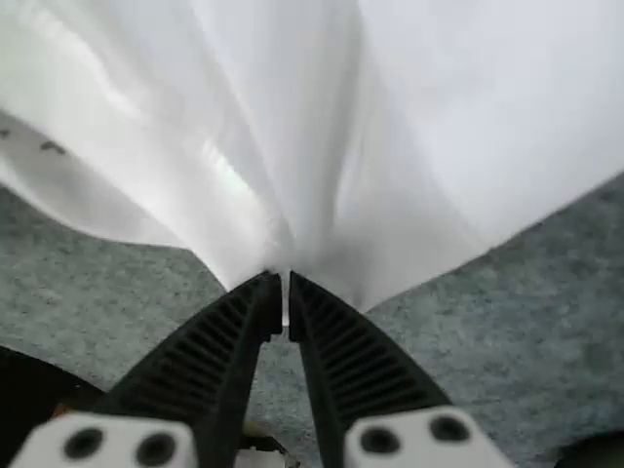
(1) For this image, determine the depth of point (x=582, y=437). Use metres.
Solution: Looks like 0.222 m.
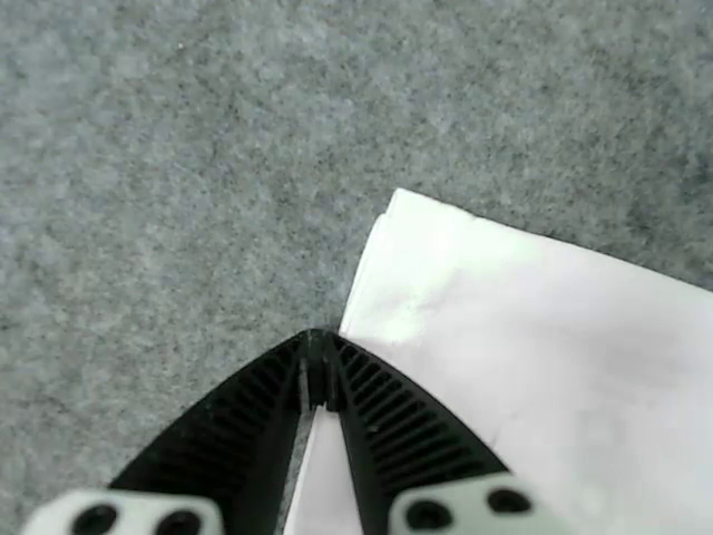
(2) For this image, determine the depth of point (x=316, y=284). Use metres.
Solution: Looks like 0.124 m.
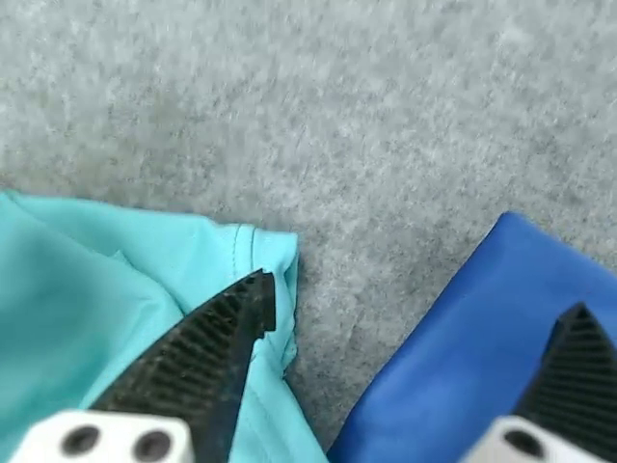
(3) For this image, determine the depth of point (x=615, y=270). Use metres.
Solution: Looks like 0.222 m.
